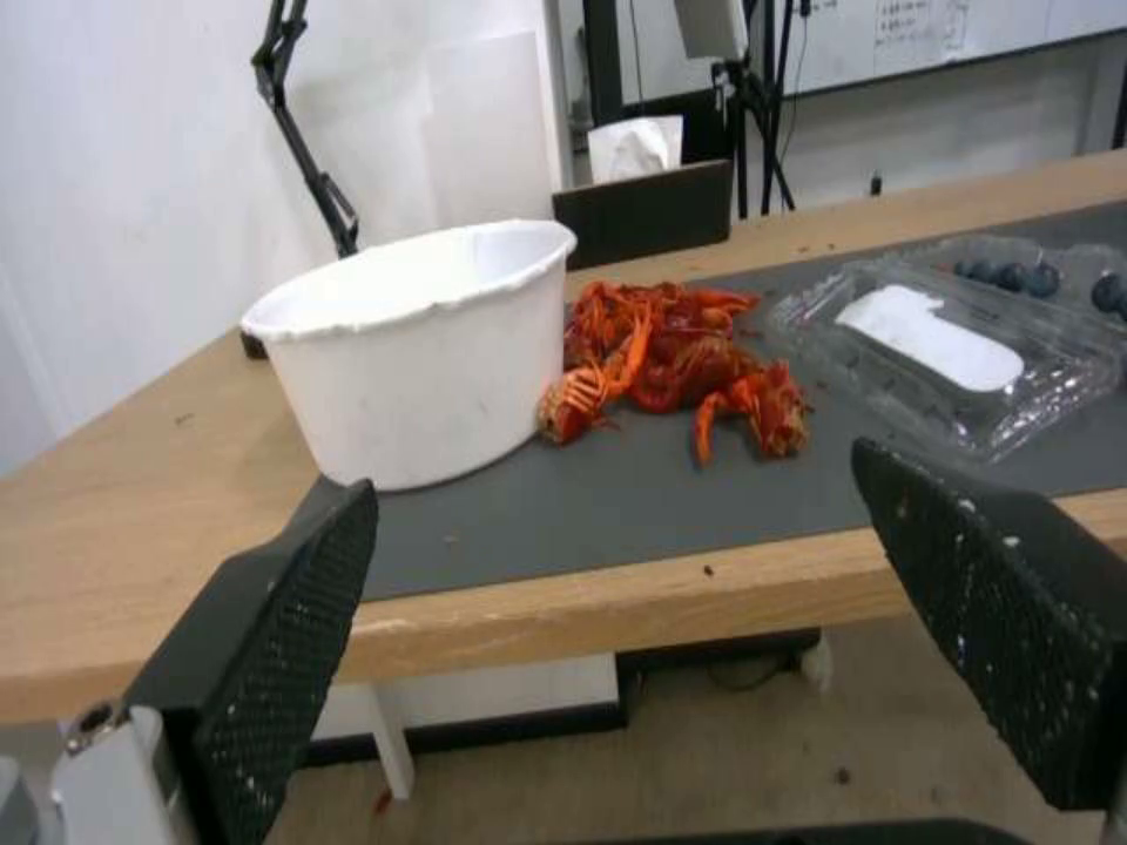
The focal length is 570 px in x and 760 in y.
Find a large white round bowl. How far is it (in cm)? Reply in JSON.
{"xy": [417, 344], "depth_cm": 31.7}
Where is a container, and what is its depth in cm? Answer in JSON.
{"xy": [1033, 274], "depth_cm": 41.6}
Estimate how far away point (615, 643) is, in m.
0.26
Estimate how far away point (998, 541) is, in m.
0.08
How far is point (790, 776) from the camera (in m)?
1.04
